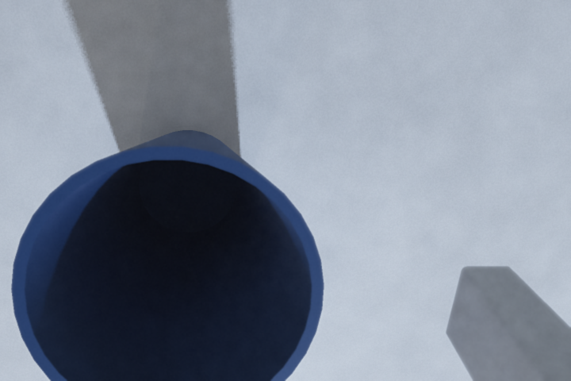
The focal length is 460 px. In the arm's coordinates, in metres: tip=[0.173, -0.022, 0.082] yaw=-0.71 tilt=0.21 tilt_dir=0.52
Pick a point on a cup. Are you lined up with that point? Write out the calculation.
Cup: pixel (168, 270)
Where the gripper would land: (197, 161)
Gap right in the picture ~ -0.012 m
Gap up in the picture ~ -0.038 m
Picture right, in the arm's axes = (cos(yaw), sin(yaw)) = (cos(-0.71), sin(-0.71)) = (0.758, -0.652)
Picture up, in the arm's axes = (-sin(yaw), cos(yaw)) = (0.652, 0.758)
Move = gap right * picture right + gap up * picture up = -0.012 * (0.758, -0.652) + (-0.038) * (0.652, 0.758) = (-0.034, -0.021) m
Goal = tip + move = (0.173, -0.022) + (-0.034, -0.021) = (0.139, -0.043) m
Distance to move = sqrt((-0.034)**2 + (-0.021)**2) = 0.040 m
Lined up (within 0.02 m)? 0.040 >= 0.02, so no
